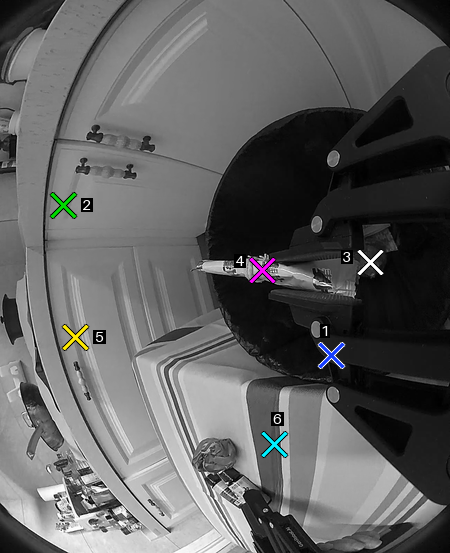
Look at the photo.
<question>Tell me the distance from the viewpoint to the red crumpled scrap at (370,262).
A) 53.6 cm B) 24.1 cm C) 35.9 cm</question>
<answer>B)</answer>
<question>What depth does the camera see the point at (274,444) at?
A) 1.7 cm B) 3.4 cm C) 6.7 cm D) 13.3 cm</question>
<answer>D)</answer>
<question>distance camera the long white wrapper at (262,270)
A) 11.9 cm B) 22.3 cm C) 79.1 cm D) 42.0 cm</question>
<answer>A)</answer>
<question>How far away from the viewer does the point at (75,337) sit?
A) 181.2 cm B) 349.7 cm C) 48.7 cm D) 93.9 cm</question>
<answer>C)</answer>
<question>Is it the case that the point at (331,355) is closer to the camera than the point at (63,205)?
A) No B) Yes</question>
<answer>B)</answer>
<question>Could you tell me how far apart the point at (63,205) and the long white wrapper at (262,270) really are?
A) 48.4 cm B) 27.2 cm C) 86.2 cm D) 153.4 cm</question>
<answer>A)</answer>
